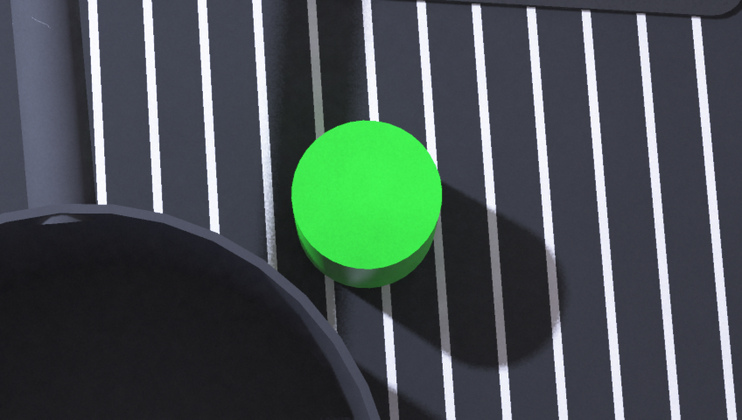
Tell me the width of the cylinder in the real world. [millimeters] Roughly is fine. Just the number.
Answer: 51
depth from camera for the cylinder
[millimeters] Roughly is fine. Just the number.
Answer: 765
